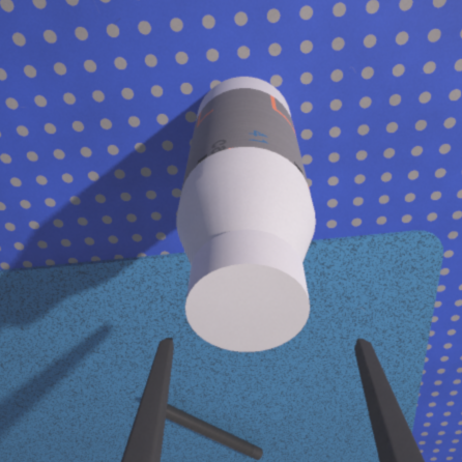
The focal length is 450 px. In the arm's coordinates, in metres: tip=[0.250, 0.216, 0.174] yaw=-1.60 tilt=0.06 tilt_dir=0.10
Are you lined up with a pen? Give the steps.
Pen: at (212, 432)
Where the gripper would land: (255, 173)
Offset right in the picture ≈ -0.022 m
Offset up in the picture ≈ -0.211 m
Picture right, in the arm's axes = (cos(yaw), sin(yaw)) = (cos(-1.60), sin(-1.60)) = (-0.029, -1.000)
Picture up, in the arm's axes = (-sin(yaw), cos(yaw)) = (1.000, -0.029)
Move = offset right × picture right + offset up × picture up = -0.022 × (-0.029, -1.000) + (-0.211) × (1.000, -0.029) = (-0.210, 0.028) m
Goal = tip + move = (0.250, 0.216) + (-0.210, 0.028) = (0.040, 0.244) m
Distance to move = √((-0.210)² + 0.028²) = 0.212 m
Lined up (within 0.02 m)? 0.212 ≥ 0.02, so no
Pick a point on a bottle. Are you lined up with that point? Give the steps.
Bottle: at (246, 220)
Where the gripper would land: (255, 173)
Offset right in the picture ≈ -0.006 m
Offset up in the picture ≈ 0.040 m (measured parallel to the ground, though from here the point appears below the landing spot)
Picture right, in the arm's axes = (cos(yaw), sin(yaw)) = (cos(-1.60), sin(-1.60)) = (-0.029, -1.000)
Picture up, in the arm's axes = (-sin(yaw), cos(yaw)) = (1.000, -0.029)
Move = offset right × picture right + offset up × picture up = -0.006 × (-0.029, -1.000) + 0.040 × (1.000, -0.029) = (0.040, 0.005) m
Goal = tip + move = (0.250, 0.216) + (0.040, 0.005) = (0.290, 0.221) m
Distance to move = √(0.040² + 0.005²) = 0.040 m
Lined up (within 0.02 m)? 0.040 ≥ 0.02, so no
